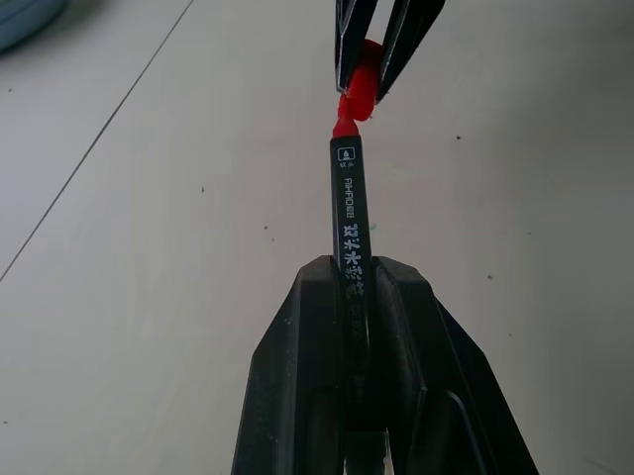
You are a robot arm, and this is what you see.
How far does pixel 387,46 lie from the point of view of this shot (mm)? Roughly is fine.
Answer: The depth is 116 millimetres.
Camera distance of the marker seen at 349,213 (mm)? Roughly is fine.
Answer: Looks like 94 millimetres.
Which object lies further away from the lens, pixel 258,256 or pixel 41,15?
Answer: I think pixel 41,15.
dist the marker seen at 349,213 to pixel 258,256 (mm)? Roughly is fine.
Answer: Roughly 78 millimetres.
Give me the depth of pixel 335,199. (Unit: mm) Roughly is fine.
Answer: About 96 millimetres.
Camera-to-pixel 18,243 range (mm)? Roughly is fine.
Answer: Depth: 191 millimetres.
